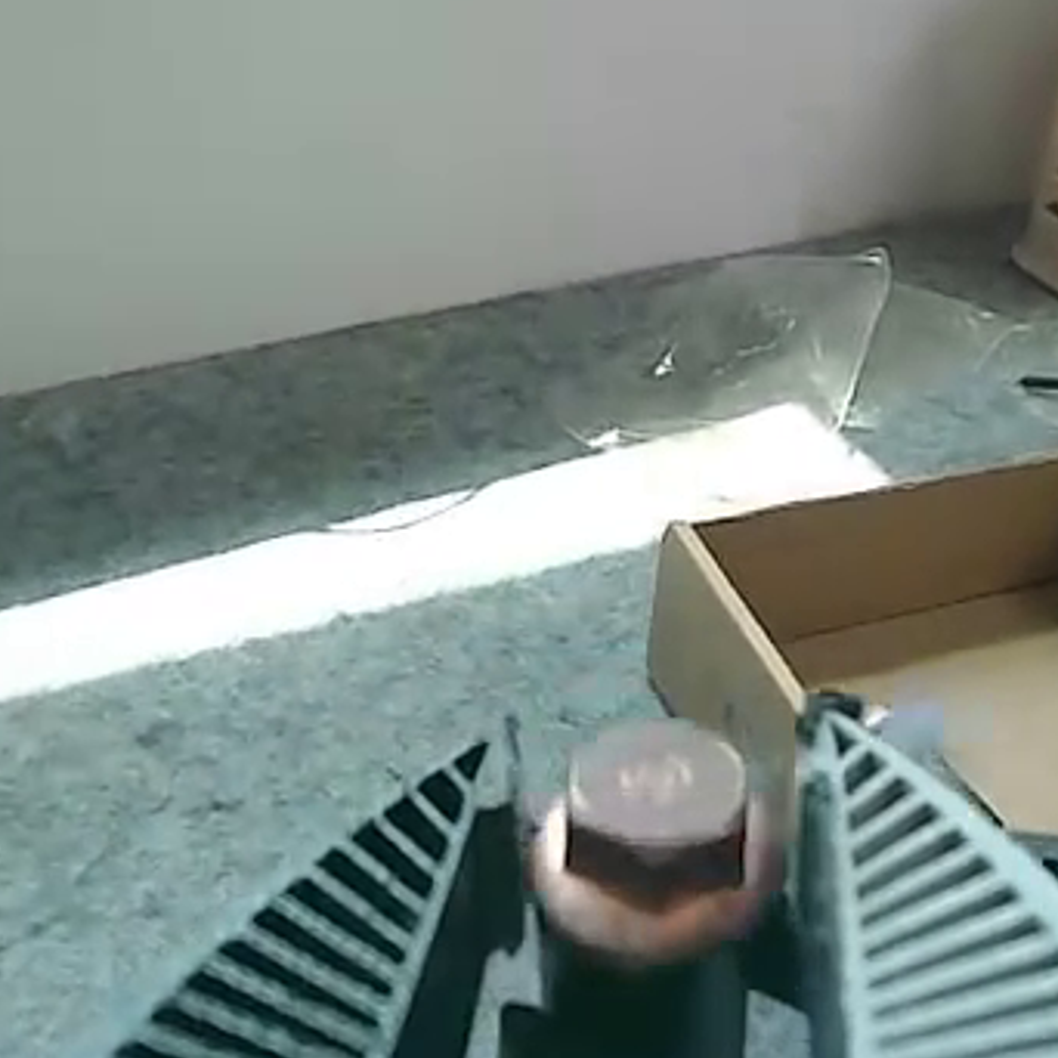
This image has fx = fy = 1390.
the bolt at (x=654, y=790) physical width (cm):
1.5
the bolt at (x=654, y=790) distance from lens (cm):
11.8
